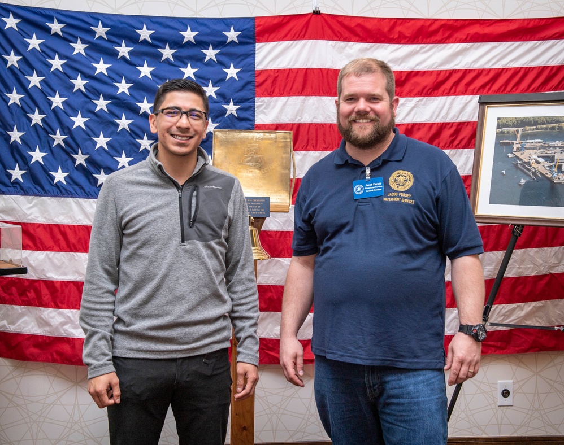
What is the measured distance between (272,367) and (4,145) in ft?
6.01

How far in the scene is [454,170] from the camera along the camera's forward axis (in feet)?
4.52

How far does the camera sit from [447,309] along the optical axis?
8.40ft

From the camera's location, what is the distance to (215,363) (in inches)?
58.3

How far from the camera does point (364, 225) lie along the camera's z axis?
1378mm

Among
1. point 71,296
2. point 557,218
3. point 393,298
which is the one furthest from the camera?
point 71,296

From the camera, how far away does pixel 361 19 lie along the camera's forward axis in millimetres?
2536

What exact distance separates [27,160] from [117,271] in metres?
1.35

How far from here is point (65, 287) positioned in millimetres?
2489

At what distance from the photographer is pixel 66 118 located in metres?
2.46

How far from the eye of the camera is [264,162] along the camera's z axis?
2.07m

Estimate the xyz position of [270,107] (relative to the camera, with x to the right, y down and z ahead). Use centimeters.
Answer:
(-6, -61, 255)

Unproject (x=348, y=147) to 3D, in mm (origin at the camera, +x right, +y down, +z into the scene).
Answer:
(210, -235, 1505)

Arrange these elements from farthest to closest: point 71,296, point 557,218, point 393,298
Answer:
point 71,296
point 557,218
point 393,298

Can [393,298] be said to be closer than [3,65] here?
Yes

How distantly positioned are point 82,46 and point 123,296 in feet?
5.33

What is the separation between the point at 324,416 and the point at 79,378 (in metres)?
1.70

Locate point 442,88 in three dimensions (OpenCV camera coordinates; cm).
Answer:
(86, -72, 258)

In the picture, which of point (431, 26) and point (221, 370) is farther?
point (431, 26)

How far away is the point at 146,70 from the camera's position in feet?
8.18

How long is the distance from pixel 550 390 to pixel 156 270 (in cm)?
243

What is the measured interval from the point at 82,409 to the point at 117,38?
6.52 feet
